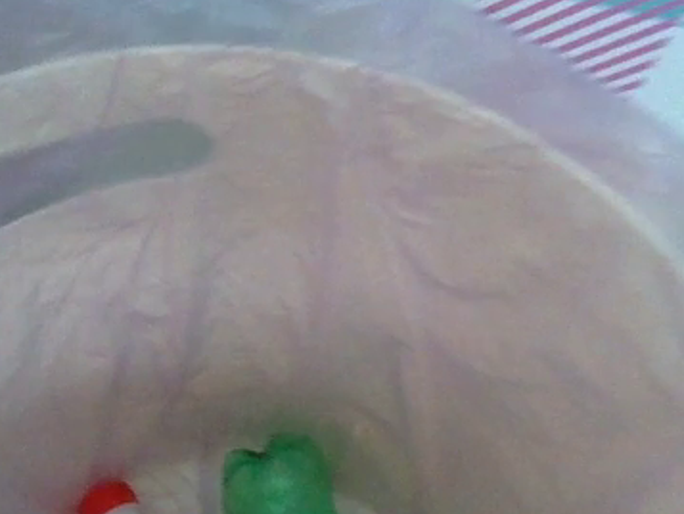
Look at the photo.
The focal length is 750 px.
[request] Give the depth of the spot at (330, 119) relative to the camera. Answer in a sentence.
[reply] The range from the camera to the spot at (330, 119) is 23.5cm.
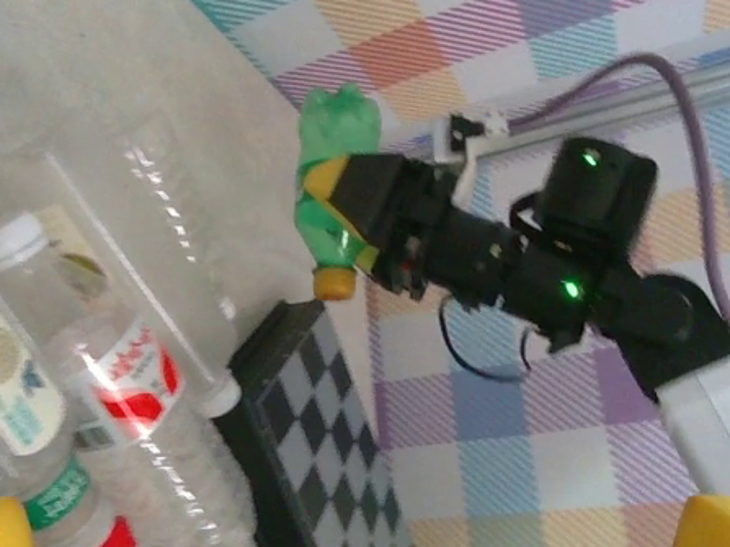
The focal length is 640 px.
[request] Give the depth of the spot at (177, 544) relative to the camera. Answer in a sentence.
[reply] The range from the camera to the spot at (177, 544) is 35.4cm.
